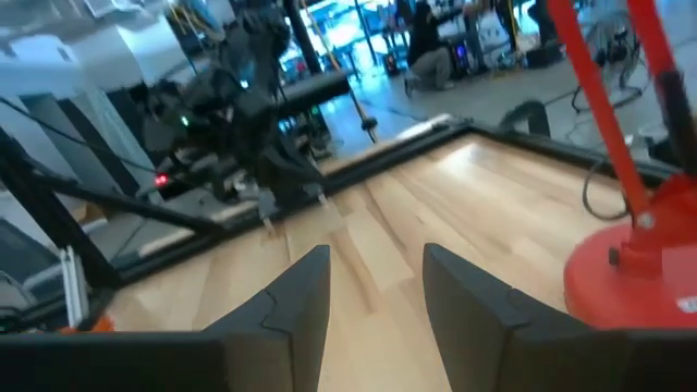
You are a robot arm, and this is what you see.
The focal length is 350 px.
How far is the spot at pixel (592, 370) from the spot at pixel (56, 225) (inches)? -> Approximately 28.6 in.
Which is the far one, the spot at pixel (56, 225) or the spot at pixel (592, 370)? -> The spot at pixel (56, 225).
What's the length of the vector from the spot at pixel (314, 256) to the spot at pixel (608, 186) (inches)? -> Approximately 16.5 in.
